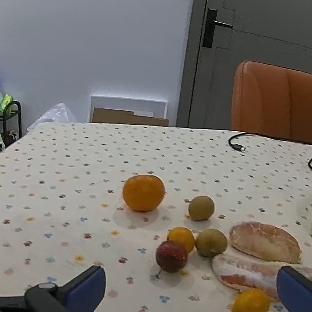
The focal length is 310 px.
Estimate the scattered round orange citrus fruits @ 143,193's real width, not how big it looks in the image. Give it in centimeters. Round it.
4

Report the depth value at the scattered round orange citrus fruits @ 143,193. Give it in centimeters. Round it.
30

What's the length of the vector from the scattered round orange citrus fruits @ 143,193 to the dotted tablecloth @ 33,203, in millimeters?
125

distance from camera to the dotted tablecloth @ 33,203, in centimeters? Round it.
30

